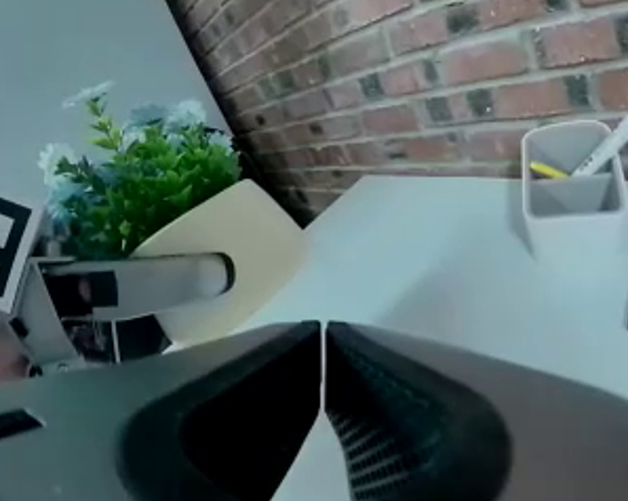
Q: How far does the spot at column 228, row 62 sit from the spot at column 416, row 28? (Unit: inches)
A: 19.4 in
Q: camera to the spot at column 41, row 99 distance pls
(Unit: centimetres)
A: 44.7 cm
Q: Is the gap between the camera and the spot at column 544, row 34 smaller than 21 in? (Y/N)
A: Y
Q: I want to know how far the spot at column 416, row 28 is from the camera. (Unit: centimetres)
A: 33.2 cm
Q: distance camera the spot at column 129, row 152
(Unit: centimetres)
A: 18.3 cm
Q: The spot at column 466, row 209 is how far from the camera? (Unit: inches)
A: 15.5 in
